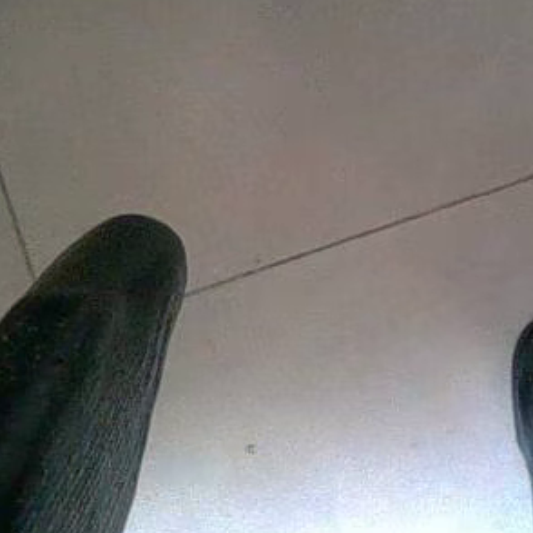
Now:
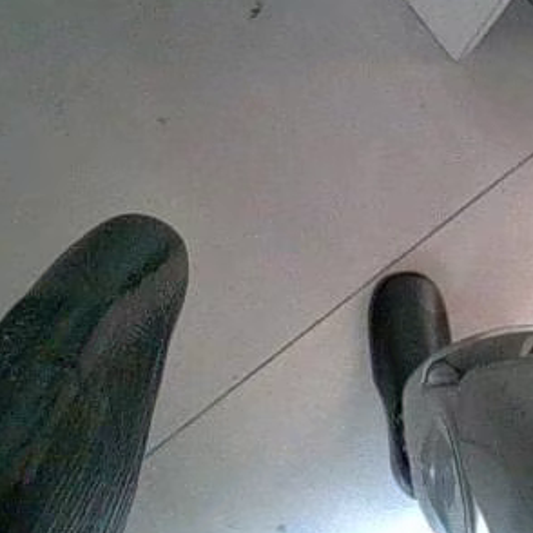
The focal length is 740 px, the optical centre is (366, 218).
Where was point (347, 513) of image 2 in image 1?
[331, 457]
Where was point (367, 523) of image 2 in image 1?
[350, 474]
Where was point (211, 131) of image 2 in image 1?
out of view
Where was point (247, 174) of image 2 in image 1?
[351, 45]
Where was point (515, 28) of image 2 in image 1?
out of view
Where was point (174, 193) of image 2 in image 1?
[266, 37]
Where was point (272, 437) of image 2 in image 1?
[279, 343]
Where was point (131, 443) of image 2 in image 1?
on the gripper
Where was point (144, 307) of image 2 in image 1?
on the gripper
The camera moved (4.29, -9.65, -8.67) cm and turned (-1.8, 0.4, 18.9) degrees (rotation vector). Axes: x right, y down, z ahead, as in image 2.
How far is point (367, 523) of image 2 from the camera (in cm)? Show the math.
Match in image 1: (350, 474)
Lens distortion: small
Without the rotation = (350, 474) rotated by (1.8, -0.4, -18.9) degrees = (424, 441)
Shift in y = 441 - 523 = -82 px
Pixels from centre = 441 - 218 = 223 px
Depth = (focal length × move down - pixels from centre × move ahead) / shift = (740 × (-9.65) - 223 × (-8.67)) / (-82) = (-7141 - (-1933.41)) / (-82) = -5207.59 / (-82) = 63.5 cm
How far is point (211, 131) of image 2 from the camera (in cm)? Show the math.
Match in image 1: out of view, so can't triangulate
Depth by eye ≈ 62.6 cm
